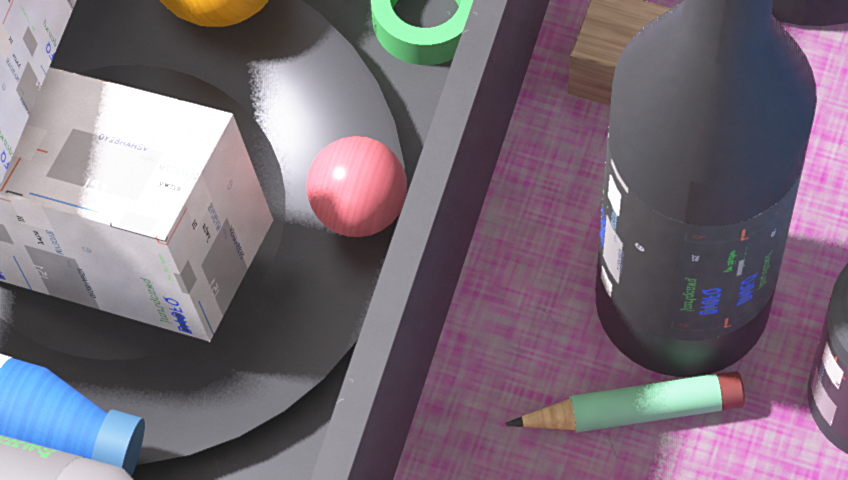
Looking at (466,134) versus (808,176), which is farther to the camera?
(808,176)

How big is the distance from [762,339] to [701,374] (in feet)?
0.10

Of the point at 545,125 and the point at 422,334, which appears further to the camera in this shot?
the point at 545,125

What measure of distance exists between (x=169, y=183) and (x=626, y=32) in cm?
22.8

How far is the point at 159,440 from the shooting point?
1.17m

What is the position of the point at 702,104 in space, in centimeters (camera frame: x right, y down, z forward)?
(10.0, -4.8, 100.0)

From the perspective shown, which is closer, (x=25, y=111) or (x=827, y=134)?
(x=25, y=111)

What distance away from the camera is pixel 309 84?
4.064 feet

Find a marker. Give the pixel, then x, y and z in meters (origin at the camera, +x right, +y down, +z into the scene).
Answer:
(640, 404), at (0.091, 0.069, 1.170)

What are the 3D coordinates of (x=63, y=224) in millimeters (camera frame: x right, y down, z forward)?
(-145, -6, 1127)

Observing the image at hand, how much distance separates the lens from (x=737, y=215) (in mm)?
1050

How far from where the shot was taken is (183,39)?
125.3 centimetres

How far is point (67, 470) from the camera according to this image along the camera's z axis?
3.507 ft

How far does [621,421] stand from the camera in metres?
1.17

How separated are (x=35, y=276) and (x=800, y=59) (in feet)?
1.15

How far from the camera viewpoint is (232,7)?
121.2 centimetres

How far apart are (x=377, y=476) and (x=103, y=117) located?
184mm

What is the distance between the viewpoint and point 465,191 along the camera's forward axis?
1.16 metres
